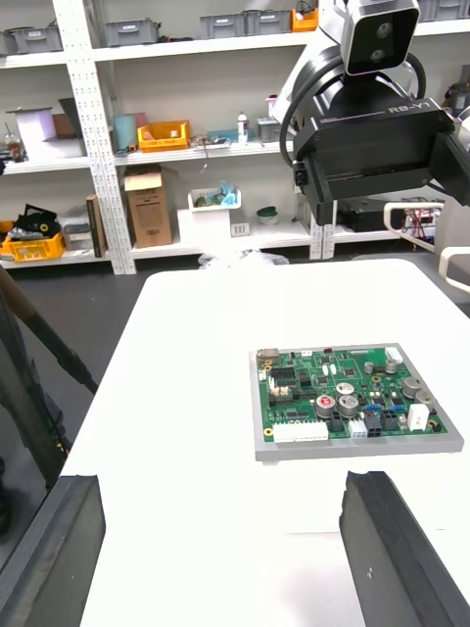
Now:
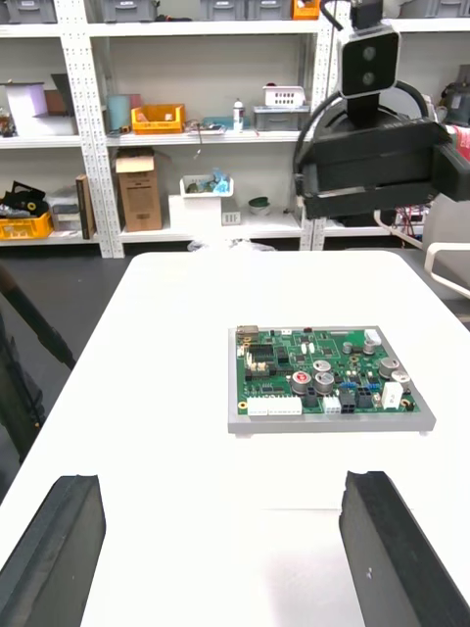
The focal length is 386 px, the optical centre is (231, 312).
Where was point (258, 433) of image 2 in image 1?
[286, 460]
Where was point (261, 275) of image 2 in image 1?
[275, 290]
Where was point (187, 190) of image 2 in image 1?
[195, 204]
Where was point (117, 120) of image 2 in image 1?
[123, 140]
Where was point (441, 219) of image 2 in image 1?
[452, 222]
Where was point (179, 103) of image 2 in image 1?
[184, 119]
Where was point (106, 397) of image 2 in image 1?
[129, 422]
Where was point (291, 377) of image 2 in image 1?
[315, 401]
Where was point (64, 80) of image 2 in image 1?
[71, 104]
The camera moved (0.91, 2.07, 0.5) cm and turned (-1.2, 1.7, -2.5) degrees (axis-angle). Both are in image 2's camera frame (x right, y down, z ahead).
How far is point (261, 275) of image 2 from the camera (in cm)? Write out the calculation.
Match in image 1: (275, 290)
Lens distortion: small
Without the rotation = (275, 290) rotated by (1.2, -1.7, 2.5) degrees = (265, 284)
Shift in y = 284 - 275 = 9 px, too small to triangulate
Depth ≈ 95.7 cm
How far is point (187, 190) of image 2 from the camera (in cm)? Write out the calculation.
Match in image 1: (195, 204)
Lens distortion: small
Without the rotation = (195, 204) rotated by (1.2, -1.7, 2.5) degrees = (188, 193)
Shift in y = 193 - 190 = 3 px, too small to triangulate
Depth ≈ 260.3 cm
